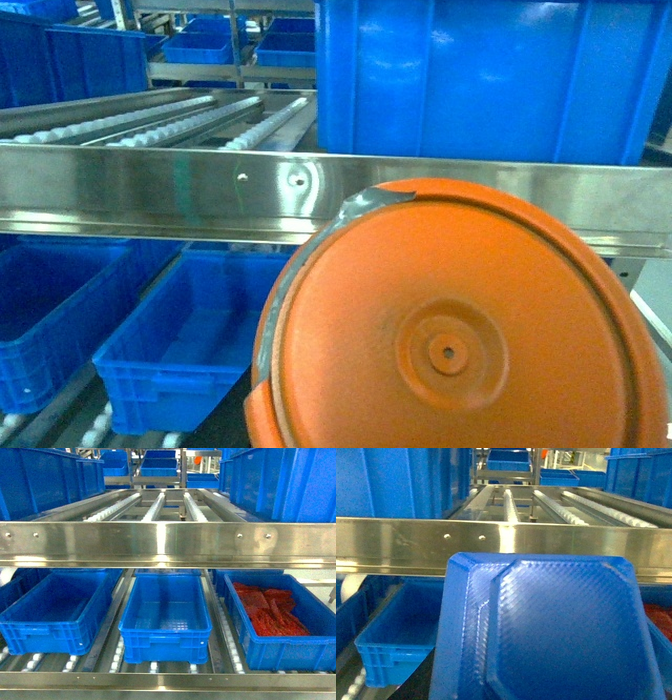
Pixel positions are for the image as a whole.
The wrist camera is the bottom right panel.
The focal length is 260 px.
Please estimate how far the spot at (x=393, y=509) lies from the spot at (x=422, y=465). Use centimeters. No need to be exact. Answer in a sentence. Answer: distance from the spot at (x=393, y=509) to the spot at (x=422, y=465) is roughly 8 centimeters
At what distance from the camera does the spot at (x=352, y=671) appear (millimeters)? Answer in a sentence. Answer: From where the picture was taken, the spot at (x=352, y=671) is about 800 millimeters away.
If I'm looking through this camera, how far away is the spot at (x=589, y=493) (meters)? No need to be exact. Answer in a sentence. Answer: The spot at (x=589, y=493) lies at roughly 1.10 meters from the camera.
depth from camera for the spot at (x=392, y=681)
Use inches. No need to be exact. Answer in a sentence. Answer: Measured from the camera, the spot at (x=392, y=681) is 29 inches away.
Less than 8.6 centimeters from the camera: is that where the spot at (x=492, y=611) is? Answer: yes
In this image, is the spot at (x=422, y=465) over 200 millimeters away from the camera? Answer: yes
